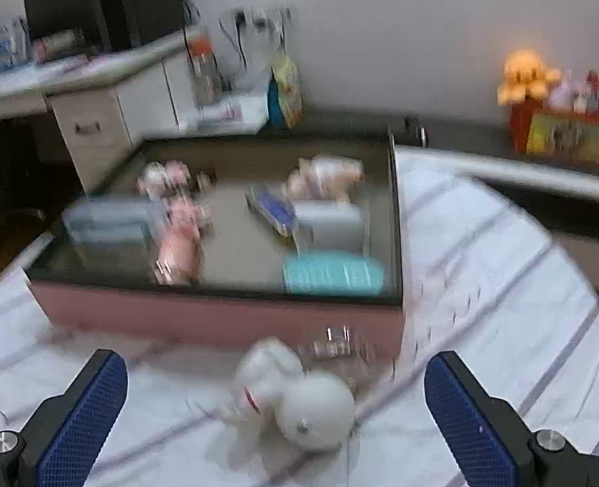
### How far away from the viewer does the white toy at (302,394) sit (cm)? Roughly is fine. Number only.
21

### How far away from the viewer does the pink box at (214,313) sit (cm)? Roughly is fine. Number only.
25

### At what distance from the camera does the spot at (114,330) appear (cm)? Roughly is fine. Number only.
29

### How far is the spot at (390,179) from where the picture was taken (cm)? Roughly is fine. Number only.
35

### how far behind the spot at (146,399), depth-wise, is the spot at (313,36) (cm)? Roughly is fine. Number only.
105

### Under 17 cm from the camera, the spot at (216,410)?
No.

